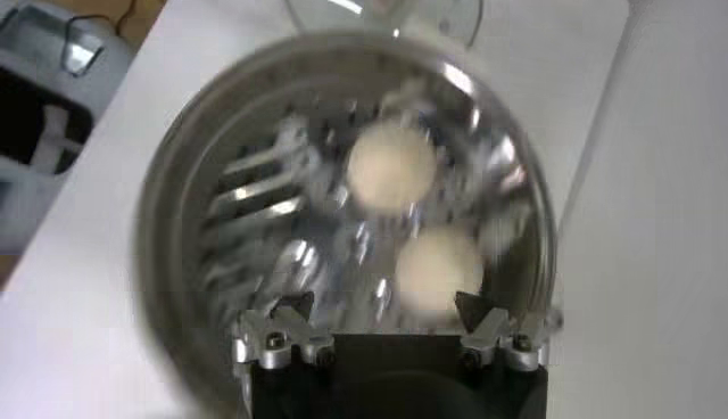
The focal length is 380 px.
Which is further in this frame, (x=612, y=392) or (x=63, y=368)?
(x=612, y=392)

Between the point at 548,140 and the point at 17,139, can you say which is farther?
the point at 17,139

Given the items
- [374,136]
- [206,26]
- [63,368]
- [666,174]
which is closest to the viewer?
[374,136]

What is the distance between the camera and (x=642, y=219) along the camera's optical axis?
0.57 m

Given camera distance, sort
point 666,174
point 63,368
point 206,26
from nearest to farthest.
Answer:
point 63,368, point 206,26, point 666,174

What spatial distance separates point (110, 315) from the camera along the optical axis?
409mm

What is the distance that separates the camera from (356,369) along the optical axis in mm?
145

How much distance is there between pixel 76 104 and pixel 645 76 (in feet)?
3.69

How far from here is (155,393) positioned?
41.3 centimetres

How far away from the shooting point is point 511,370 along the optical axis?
14.9 cm

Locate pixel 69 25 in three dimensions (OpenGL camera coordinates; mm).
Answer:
(-701, 441, -879)

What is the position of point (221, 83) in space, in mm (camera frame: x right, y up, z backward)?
(-95, 84, -242)

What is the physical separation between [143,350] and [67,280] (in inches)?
4.31

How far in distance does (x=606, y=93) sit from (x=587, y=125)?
6.4 cm

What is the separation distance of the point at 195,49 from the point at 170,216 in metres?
0.28

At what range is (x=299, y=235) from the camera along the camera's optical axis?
1.033 ft

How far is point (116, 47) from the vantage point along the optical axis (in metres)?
0.89

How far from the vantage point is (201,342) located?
273mm

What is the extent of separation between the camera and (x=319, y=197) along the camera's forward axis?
321 mm

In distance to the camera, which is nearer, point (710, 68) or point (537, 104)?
point (537, 104)

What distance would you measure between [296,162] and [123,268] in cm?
25.3

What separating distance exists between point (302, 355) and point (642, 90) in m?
0.69

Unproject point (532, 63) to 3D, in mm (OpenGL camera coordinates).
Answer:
(247, 226, -562)
